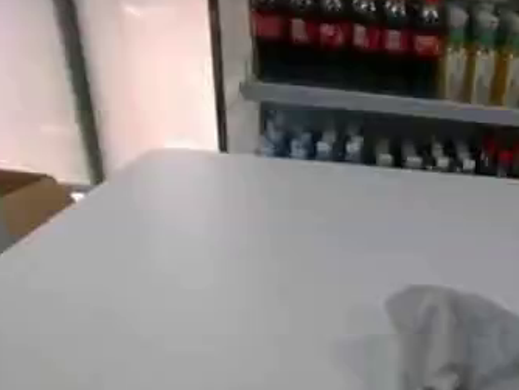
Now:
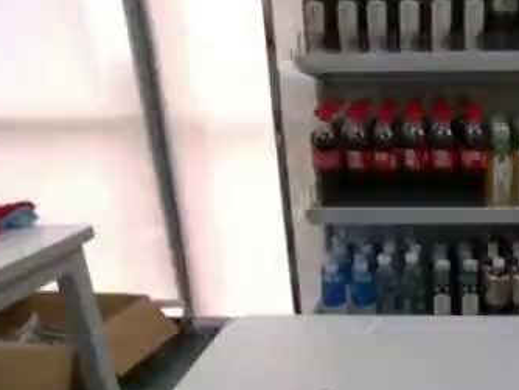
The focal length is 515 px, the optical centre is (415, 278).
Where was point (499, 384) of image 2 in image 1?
[450, 229]
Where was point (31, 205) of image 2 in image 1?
out of view
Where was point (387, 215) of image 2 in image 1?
[330, 98]
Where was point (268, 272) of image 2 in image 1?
hidden
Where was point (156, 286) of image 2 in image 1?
[64, 172]
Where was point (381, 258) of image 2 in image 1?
[320, 146]
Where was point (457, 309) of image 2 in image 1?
hidden
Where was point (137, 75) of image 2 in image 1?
out of view
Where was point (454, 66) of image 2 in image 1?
out of view
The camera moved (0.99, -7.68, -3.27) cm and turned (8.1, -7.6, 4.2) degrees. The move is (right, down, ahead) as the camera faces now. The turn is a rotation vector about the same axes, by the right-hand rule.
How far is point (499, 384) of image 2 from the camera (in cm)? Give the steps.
In image 1: (450, 229)
Lens distortion: small
Without the rotation = (450, 229) rotated by (-8.1, 7.6, -4.2) degrees = (518, 297)
Parallax in y = 297 - 384 = -87 px
Pixels from centre = 297 - 278 = 19 px
Depth = (focal length * move down - pixels from centre * move ahead) / parallax = (515 * (-7.68) - 19 * (-3.27)) / (-87) = (-3955.2 - (-62.13)) / (-87) = -3893.07 / (-87) = 44.7 cm
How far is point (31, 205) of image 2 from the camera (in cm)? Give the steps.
In image 1: out of view, so can't triangulate
Depth by eye ~ 97.7 cm
